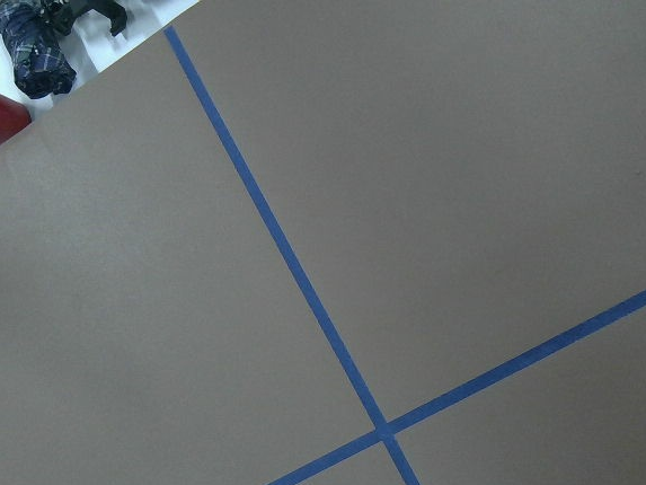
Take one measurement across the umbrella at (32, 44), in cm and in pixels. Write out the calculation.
Physical size ~ 5.1 cm
Endpoints: (9, 52), (55, 38)
Apparent size = sqrt((55 - 9)**2 + (52 - 38)**2) = 48 px
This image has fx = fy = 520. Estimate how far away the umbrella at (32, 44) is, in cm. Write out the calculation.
Distance from the camera = focal length * physical size / apparent size = 520 * 5.1 / 48 = 55.2 cm
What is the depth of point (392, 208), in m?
0.421
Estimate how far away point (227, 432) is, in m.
0.445
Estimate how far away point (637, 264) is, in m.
0.380
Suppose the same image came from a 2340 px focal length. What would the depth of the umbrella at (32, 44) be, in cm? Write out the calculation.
Distance from the camera = focal length * physical size / apparent size = 2340 * 5.1 / 48 = 248.6 cm
